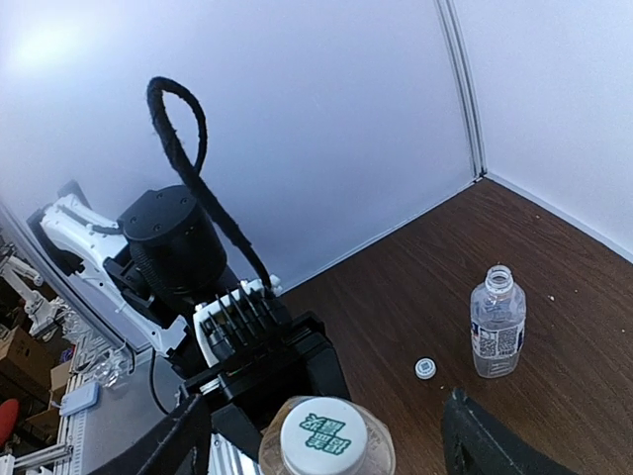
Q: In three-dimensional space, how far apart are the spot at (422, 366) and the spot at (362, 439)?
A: ~41.4 centimetres
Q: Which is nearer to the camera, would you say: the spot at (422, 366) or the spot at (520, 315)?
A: the spot at (520, 315)
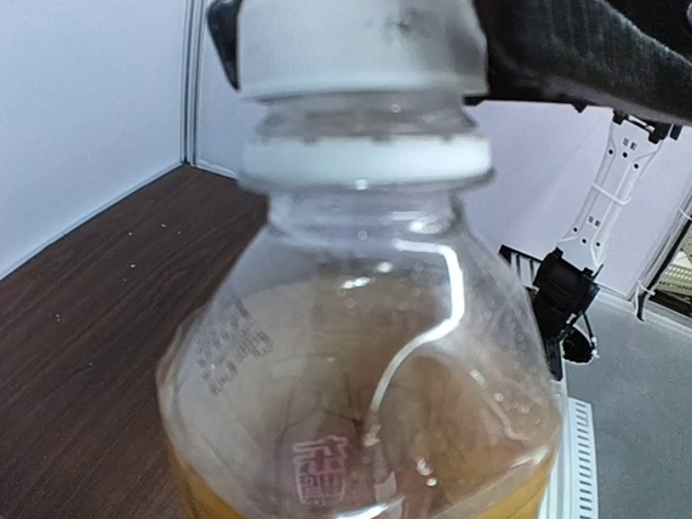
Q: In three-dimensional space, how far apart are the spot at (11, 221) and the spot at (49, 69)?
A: ~23.2 centimetres
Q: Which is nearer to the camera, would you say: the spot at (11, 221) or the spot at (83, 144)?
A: the spot at (11, 221)
